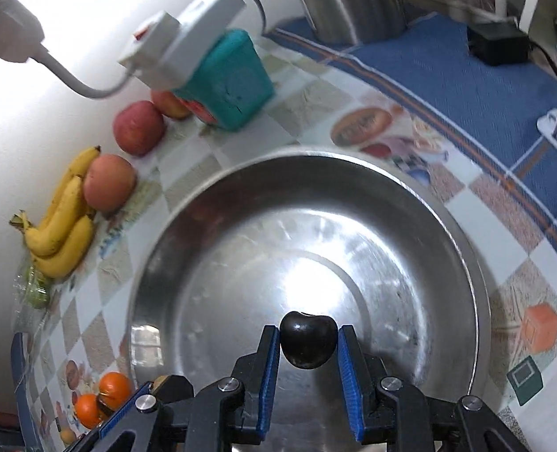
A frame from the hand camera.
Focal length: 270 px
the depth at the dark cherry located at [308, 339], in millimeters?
In camera coordinates, the dark cherry located at [308, 339] has a depth of 113 millimeters.
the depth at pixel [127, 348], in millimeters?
In camera coordinates, pixel [127, 348] has a depth of 174 millimeters.
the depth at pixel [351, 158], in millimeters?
In camera coordinates, pixel [351, 158] has a depth of 156 millimeters.
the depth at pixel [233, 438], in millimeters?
In camera coordinates, pixel [233, 438] has a depth of 58 millimeters.
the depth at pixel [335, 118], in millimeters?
In camera coordinates, pixel [335, 118] has a depth of 221 millimeters.
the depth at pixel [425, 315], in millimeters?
In camera coordinates, pixel [425, 315] has a depth of 128 millimeters.
